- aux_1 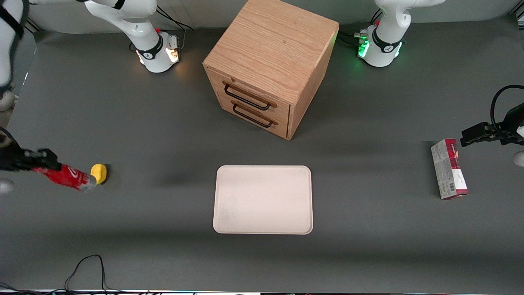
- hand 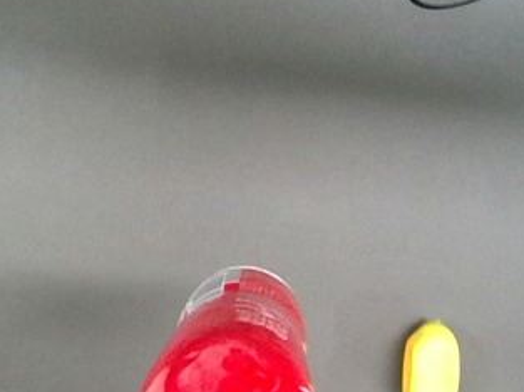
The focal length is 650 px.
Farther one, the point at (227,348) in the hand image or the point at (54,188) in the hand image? The point at (54,188) in the hand image
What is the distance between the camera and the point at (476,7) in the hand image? 57.1 centimetres
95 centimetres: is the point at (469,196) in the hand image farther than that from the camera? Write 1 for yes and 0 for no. 0
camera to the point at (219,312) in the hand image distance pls 19.2 centimetres
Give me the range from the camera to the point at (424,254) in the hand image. 58.1 centimetres
